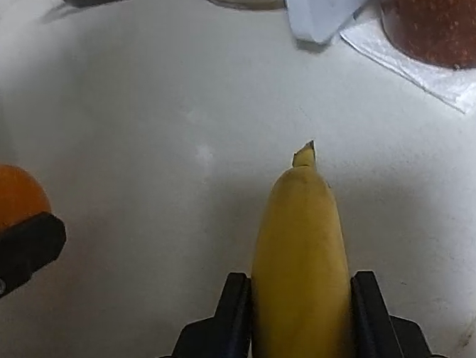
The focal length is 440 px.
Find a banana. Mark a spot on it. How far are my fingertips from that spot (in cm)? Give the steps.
Where the fingertips would meet: at (302, 289), depth: about 12.9 cm
Banana: at (302, 304), depth: about 10.0 cm
Ahead = object depth - fingertip depth = 10.0 - 12.9 = -2.9 cm
Right of the fingertips: about 0.0 cm
Down from the fingertips: about -0.5 cm
Distance = sqrt(ahead^2 + right^2 + down^2) = sqrt((-2.9)^2 + 0.0^2 + (-0.5)^2) = 2.9 cm
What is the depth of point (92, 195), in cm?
20.8
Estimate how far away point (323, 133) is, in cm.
21.4
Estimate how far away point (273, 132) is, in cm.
21.9
